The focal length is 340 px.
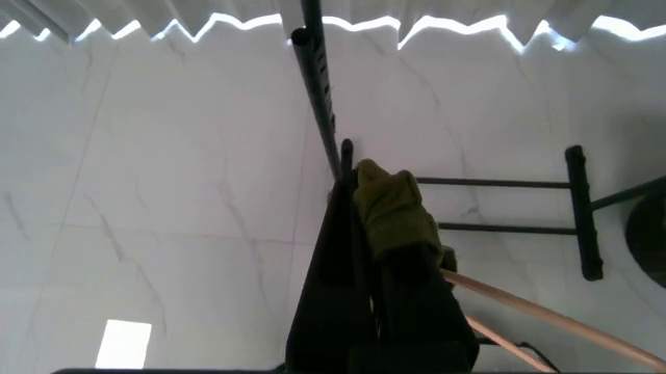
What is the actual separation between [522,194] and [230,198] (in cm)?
94.5

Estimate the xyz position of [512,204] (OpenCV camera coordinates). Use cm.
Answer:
(56.7, 5.0, 105.9)

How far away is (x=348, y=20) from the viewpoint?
1273 mm

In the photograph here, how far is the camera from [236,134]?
1207mm

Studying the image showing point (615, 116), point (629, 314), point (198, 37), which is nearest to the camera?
point (629, 314)

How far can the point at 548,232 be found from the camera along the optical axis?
102.4 cm

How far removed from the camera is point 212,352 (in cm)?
100.7

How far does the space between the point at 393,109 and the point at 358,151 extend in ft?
0.654

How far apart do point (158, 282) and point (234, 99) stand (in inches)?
26.80

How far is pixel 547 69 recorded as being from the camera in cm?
118.7

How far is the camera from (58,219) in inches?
46.02

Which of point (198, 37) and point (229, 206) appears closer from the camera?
point (229, 206)

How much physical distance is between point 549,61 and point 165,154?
4.609 feet

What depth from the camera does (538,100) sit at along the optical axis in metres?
1.155

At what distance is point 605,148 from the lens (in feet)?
3.574

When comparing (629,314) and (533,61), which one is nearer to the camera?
(629,314)

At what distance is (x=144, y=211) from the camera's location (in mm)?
1153

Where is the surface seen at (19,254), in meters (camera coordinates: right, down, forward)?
(-1.061, 0.225, 1.142)

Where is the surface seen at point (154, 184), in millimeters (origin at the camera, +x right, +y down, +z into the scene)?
(-617, -13, 1179)

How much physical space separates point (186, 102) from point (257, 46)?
34.5 centimetres

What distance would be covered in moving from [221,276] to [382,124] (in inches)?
28.84

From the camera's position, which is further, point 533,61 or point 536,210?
point 533,61

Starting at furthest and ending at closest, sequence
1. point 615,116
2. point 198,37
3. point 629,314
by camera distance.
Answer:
point 198,37 > point 615,116 > point 629,314
